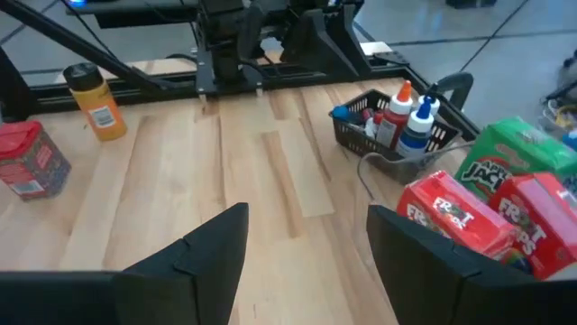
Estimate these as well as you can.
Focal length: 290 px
Q: Estimate how far from the lens pixel x=519, y=47 is. In centimetres, please. Format: JSON
A: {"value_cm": 288.3}
Q: Estimate how far from the lens pixel x=118, y=90 is. In centimetres, please. Format: JSON
A: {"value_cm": 54.2}
Q: Estimate how far from the lens pixel x=252, y=104 is. In centimetres, please. Format: JSON
A: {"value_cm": 54.4}
Q: Estimate how far from the lens pixel x=513, y=220 is. In centimetres, please. Format: JSON
A: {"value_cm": 24.0}
Q: Estimate how far from the lens pixel x=553, y=118 is. In centimetres, please. Format: JSON
A: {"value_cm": 204.0}
Q: Estimate how far from the lens pixel x=86, y=80 is. In centimetres, please. Format: JSON
A: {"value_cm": 40.5}
Q: Tell me the distance between the camera and pixel x=132, y=227. In centimetres, please. Format: JSON
A: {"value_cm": 35.2}
